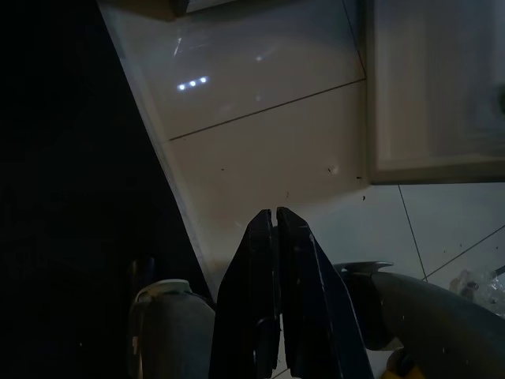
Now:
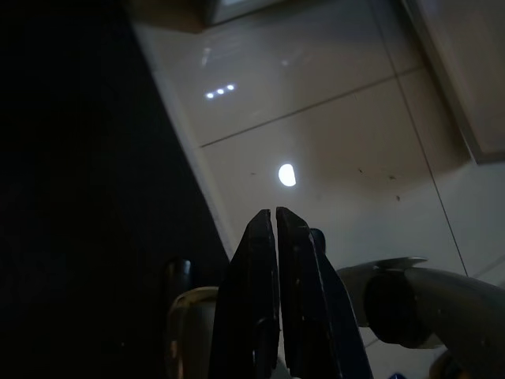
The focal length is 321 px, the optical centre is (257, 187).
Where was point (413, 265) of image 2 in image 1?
[379, 270]
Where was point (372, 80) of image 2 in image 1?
[344, 81]
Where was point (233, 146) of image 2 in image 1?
[204, 141]
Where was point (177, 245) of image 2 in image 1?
[142, 241]
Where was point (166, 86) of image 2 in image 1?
[134, 75]
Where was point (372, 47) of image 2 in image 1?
[346, 48]
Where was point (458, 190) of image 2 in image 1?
[420, 192]
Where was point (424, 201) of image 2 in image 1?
[388, 202]
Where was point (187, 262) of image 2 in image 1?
[151, 259]
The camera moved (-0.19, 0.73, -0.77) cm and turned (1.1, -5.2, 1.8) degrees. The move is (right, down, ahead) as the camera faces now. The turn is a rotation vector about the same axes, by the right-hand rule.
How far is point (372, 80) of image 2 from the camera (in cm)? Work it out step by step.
Match in image 1: (344, 81)
Lens distortion: small
With the camera's turn undone = (344, 81) rotated by (-1.1, 5.2, -1.8) degrees = (372, 82)
Disparity in y = 82 - 80 = 2 px, too small to triangulate
Depth ≈ 83.2 cm
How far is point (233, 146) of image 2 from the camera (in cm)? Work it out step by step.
Match in image 1: (204, 141)
Lens distortion: small
With the camera's turn undone = (204, 141) rotated by (-1.1, 5.2, -1.8) degrees = (232, 149)
Disparity in y = 149 - 146 = 3 px, too small to triangulate
Depth ≈ 70.9 cm
